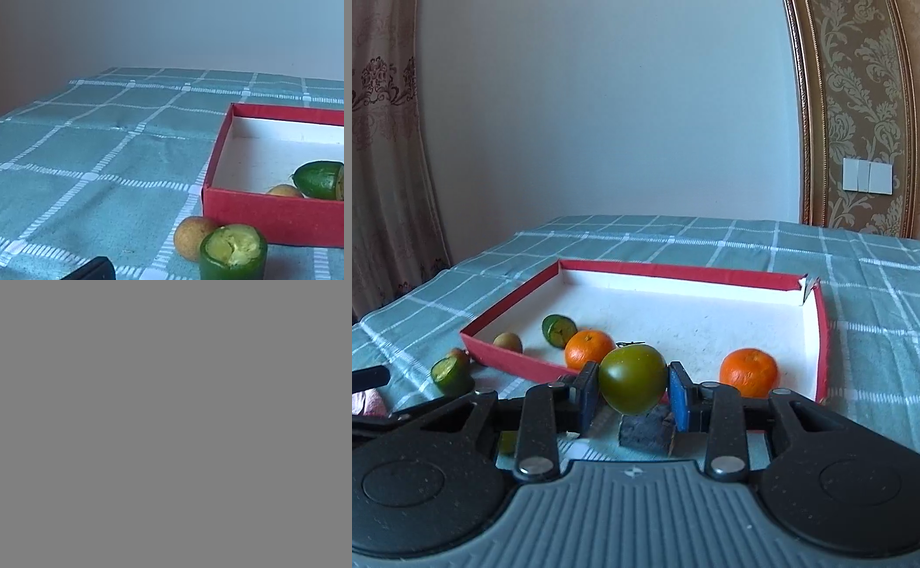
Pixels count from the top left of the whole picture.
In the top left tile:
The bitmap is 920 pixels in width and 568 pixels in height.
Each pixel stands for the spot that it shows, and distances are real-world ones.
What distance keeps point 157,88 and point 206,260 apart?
46.1cm

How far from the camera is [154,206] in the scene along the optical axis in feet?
0.919

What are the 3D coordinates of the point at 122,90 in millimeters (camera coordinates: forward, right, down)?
(606, -76, -75)

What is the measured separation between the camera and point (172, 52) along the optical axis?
36.87 inches

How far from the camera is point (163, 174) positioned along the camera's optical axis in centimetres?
32.8

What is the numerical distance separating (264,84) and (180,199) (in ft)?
1.354

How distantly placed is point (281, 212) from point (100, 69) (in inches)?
31.63

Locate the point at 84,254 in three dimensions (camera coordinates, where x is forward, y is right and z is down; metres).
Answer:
(0.225, -0.053, 0.066)

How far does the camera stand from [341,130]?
1.228ft

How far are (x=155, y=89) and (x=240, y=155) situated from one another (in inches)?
11.27

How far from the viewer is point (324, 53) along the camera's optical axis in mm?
904

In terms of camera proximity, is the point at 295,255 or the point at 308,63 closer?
the point at 295,255

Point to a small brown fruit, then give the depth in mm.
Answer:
(284, 190), 232 mm

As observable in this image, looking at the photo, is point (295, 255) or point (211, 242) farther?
point (295, 255)

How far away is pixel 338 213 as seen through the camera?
8.13 inches

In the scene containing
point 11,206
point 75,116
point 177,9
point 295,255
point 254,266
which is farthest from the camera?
point 177,9

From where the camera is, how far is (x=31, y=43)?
93.3cm

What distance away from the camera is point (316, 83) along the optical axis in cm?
67.1
